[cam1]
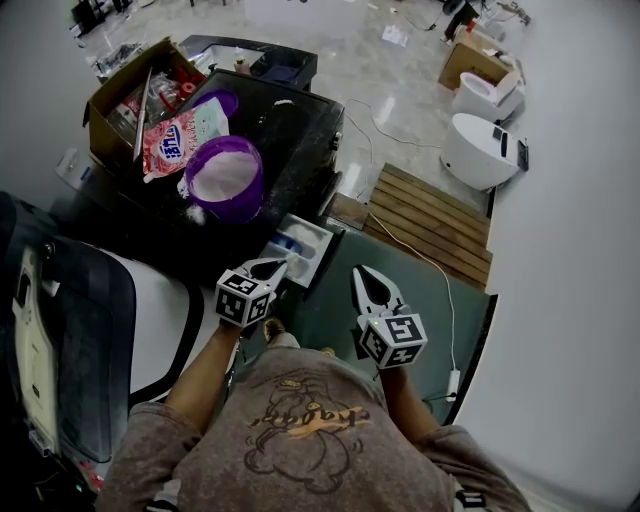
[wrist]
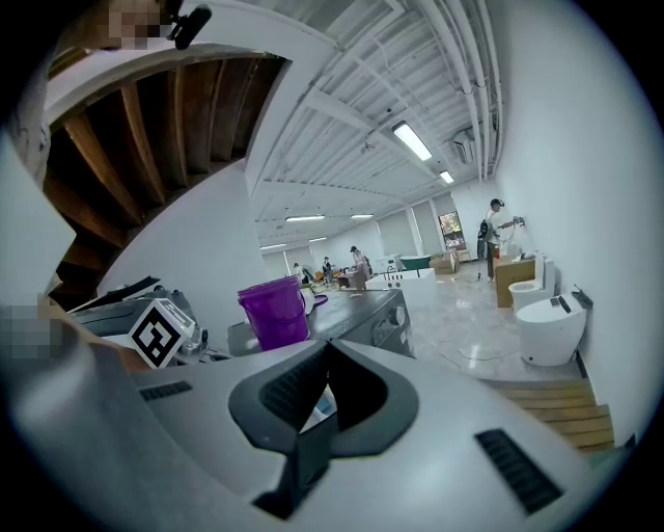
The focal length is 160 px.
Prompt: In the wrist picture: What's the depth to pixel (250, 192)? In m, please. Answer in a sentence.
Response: Pixel (250, 192) lies at roughly 2.18 m from the camera.

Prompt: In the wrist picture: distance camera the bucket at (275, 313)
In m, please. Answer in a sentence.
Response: The bucket at (275, 313) appears at a camera distance of 0.33 m.

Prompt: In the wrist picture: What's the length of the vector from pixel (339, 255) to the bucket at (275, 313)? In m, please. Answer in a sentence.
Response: From pixel (339, 255) to the bucket at (275, 313) it is 4.68 m.

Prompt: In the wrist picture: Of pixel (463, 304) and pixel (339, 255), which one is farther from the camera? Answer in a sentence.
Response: Between pixel (339, 255) and pixel (463, 304), the greater distance from the camera belongs to pixel (339, 255).

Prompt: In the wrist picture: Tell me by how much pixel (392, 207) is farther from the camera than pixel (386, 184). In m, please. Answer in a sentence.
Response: Subtracting the depth of pixel (386, 184) from that of pixel (392, 207) gives 1.10 m.

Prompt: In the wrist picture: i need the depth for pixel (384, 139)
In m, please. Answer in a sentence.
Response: Along the camera's viewing axis, pixel (384, 139) is 1.69 m out.

